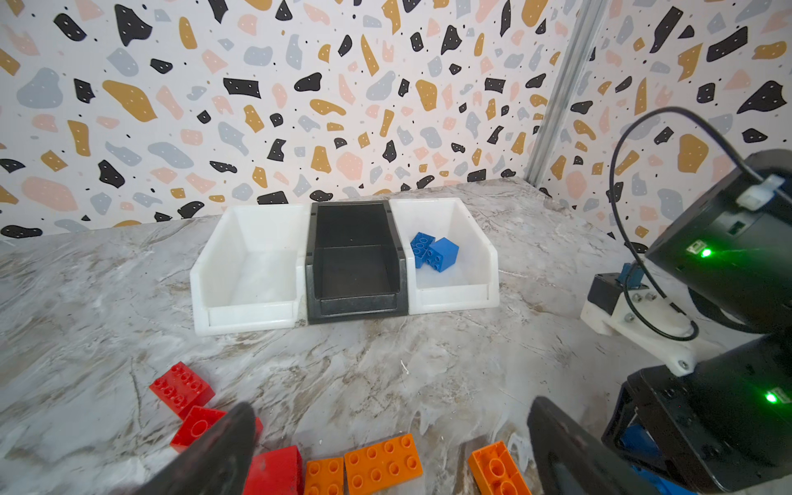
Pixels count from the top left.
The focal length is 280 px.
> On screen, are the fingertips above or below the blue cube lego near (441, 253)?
below
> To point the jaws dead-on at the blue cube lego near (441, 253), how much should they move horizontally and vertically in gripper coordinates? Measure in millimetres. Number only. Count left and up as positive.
(-82, -91)
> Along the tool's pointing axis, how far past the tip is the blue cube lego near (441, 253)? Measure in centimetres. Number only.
32
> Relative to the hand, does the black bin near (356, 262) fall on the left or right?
left
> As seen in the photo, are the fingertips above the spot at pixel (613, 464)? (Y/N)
Y
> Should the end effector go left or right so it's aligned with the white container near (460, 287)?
right
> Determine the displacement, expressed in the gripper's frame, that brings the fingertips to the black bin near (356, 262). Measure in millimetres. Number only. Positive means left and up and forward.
(51, -114, 339)
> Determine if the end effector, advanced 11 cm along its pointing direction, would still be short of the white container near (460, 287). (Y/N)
Y
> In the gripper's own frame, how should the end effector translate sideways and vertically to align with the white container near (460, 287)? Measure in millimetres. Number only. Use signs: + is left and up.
(-93, -100)
